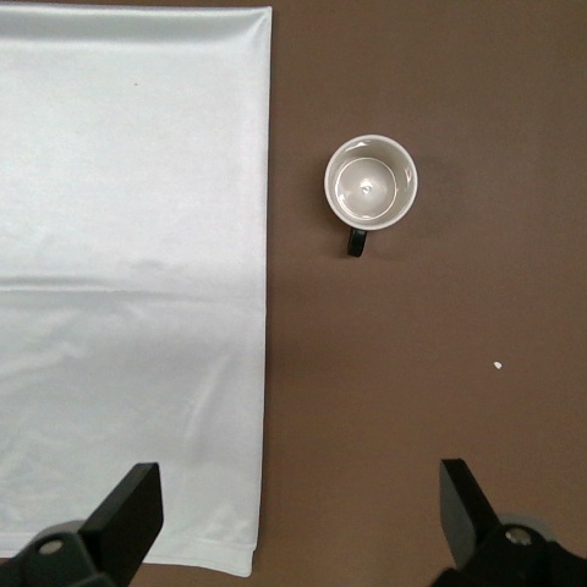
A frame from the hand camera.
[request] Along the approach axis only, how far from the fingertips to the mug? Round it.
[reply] About 41 cm along the axis.
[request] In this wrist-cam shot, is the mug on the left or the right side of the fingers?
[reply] Looks like right.
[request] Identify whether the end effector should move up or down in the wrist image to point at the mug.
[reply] Up, toward the mug.
